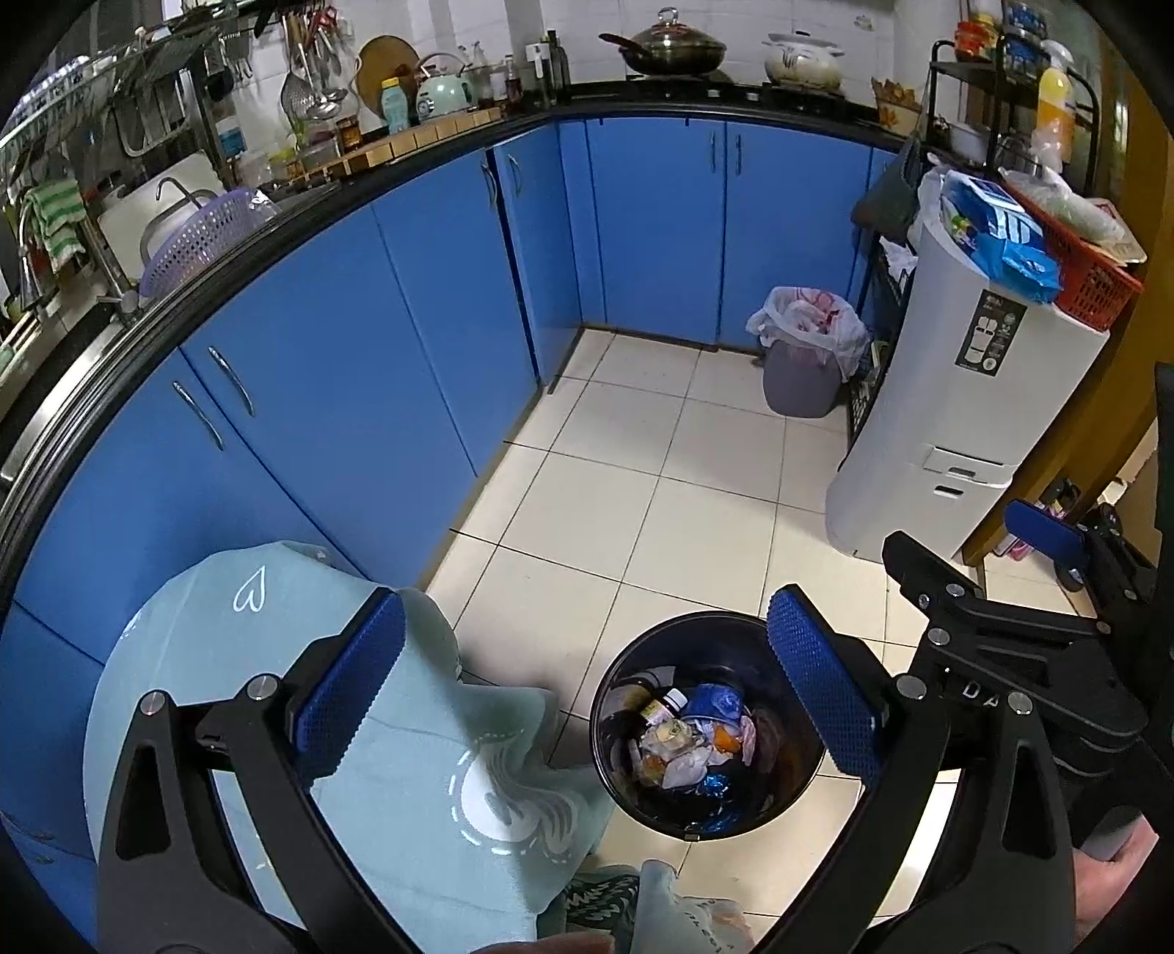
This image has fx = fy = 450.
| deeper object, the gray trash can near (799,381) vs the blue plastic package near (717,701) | gray trash can |
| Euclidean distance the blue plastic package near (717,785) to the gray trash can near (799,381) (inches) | 38.8 |
